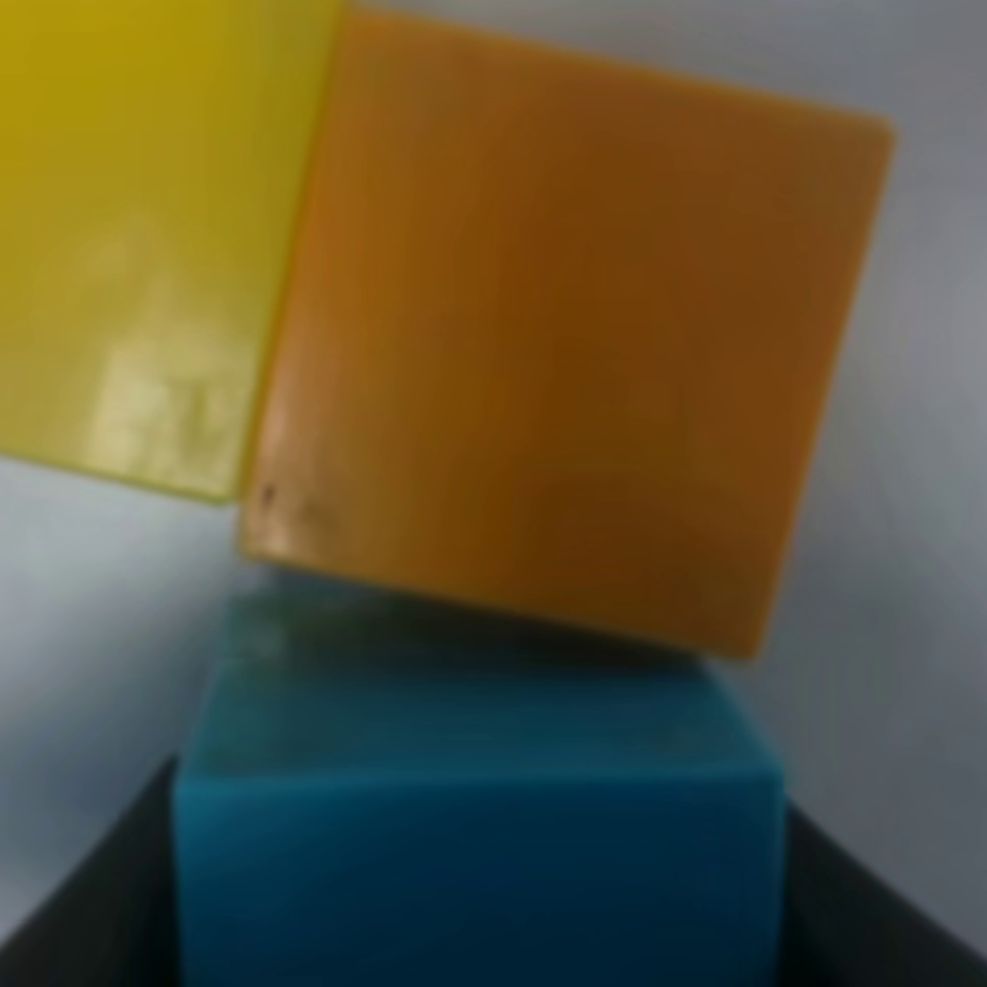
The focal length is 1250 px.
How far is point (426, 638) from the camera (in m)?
0.12
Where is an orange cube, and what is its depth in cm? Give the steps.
Position in the image: (578, 268)
Opposite edges: (504, 609), (621, 66)
Apparent span = √((621 − 504)² + (609 − 66)²) = 555 px
Real span ≈ 4.2 cm
Depth = focal length × real span / apparent span = 1250 × 4.2 / 555 = 9.5 cm
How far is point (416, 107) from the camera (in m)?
0.09
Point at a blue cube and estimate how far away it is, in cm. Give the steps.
Position in the image: (426, 796)
Opposite edges: (175, 789), (782, 789)
Apparent span = 782 − 175 = 607 px
Real span ≈ 4.6 cm
Depth = focal length × real span / apparent span = 1250 × 4.6 / 607 = 9.5 cm
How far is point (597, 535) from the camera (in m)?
0.10
